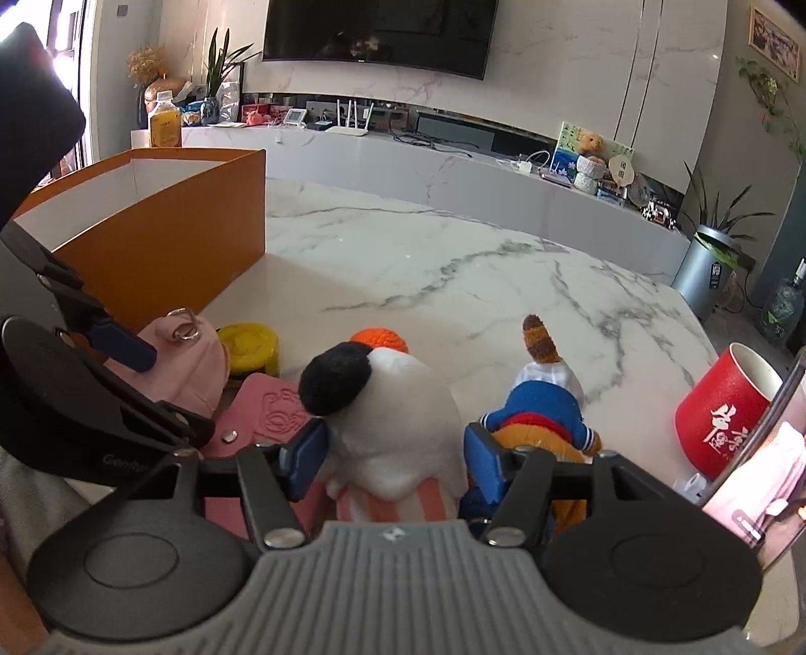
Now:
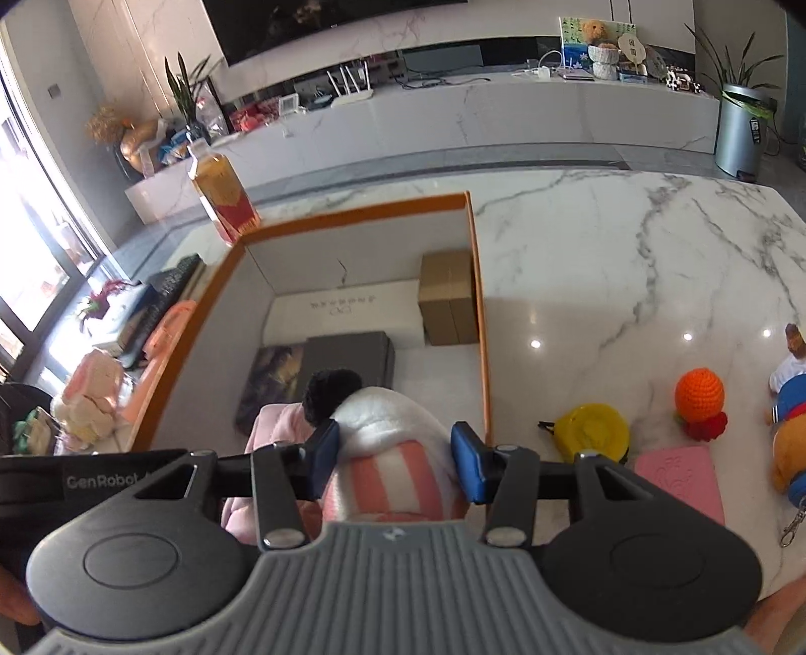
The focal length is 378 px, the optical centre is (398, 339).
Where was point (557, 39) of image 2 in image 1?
[554, 142]
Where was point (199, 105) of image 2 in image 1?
[224, 84]
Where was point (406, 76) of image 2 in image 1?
[407, 133]
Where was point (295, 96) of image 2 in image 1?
[303, 111]
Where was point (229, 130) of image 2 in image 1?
[238, 118]
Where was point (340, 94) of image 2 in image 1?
[339, 124]
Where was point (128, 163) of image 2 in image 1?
[145, 107]
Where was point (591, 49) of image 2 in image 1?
[580, 159]
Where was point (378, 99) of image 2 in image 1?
[366, 139]
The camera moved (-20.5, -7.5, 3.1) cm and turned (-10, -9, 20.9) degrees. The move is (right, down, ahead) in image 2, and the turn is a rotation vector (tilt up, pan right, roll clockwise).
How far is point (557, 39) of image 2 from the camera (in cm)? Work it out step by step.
Same point in image 1: (554, 142)
Lens distortion: too large to triangulate
Depth ~ 125.7 cm
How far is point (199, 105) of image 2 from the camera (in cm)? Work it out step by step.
Same point in image 1: (224, 84)
Lens distortion: too large to triangulate
Depth ~ 164.2 cm
